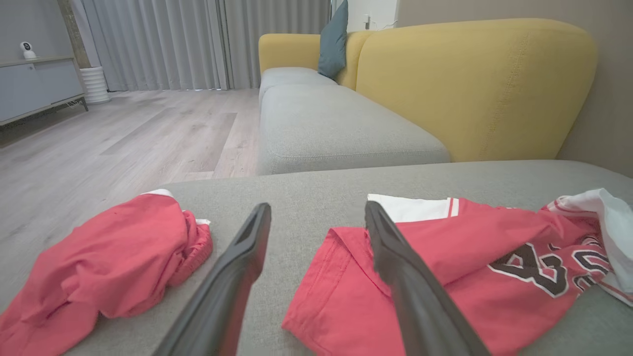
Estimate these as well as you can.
the surface at (227,45) vs the surface at (273,63) closest - the surface at (273,63)
depth at the surface at (168,316) - 0.7 ft
depth reading for the surface at (362,267) - 0.8 ft
